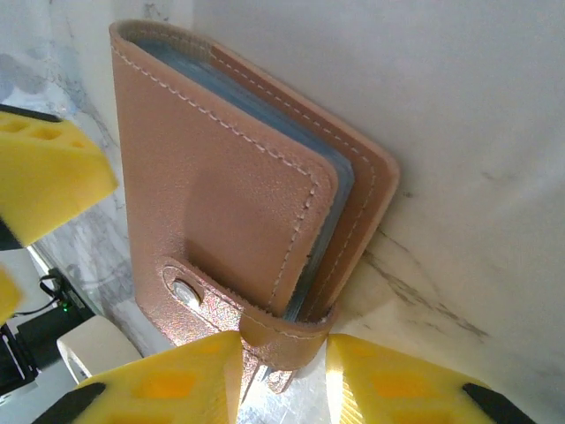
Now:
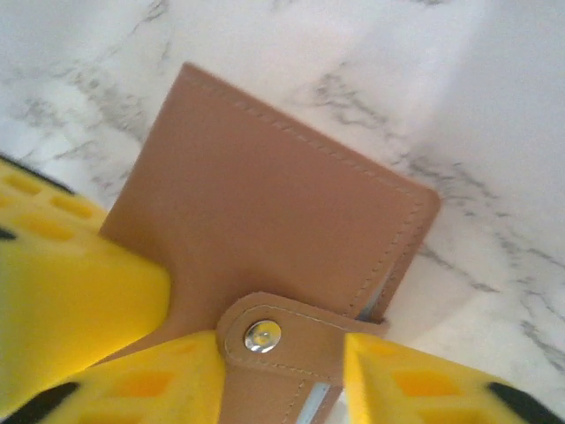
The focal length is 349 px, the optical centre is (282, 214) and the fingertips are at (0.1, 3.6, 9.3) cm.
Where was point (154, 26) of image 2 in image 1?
[54, 8]
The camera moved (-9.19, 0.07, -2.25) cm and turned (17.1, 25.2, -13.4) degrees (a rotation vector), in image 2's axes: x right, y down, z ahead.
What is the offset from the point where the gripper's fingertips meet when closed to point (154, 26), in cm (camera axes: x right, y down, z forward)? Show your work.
Same point in image 1: (54, 8)
Lens distortion: small
Without the rotation = (54, 8) rotated by (-17.1, -25.2, 13.4) degrees = (-120, -3)
Disparity in x = -120 - 154 = -274 px
Pixels from centre = -120 - 282 = -402 px
Depth = (focal length * move right - pixels from centre * move ahead) / disparity = (349 * (-9.19) - (-402) * (-2.25)) / (-274) = (-3207.31 - 904.5) / (-274) = -4111.81 / (-274) = 15.0 cm
Right of the camera ~ -5.6 cm
Down from the camera ~ -8.2 cm
From the fingertips = (right, down, depth) - fingertips = (-5.6, -8.2, 15.0) - (0.1, 3.6, 9.3) = (-5.7, -11.8, 5.7) cm
Would closing now pinch that exact spot? no
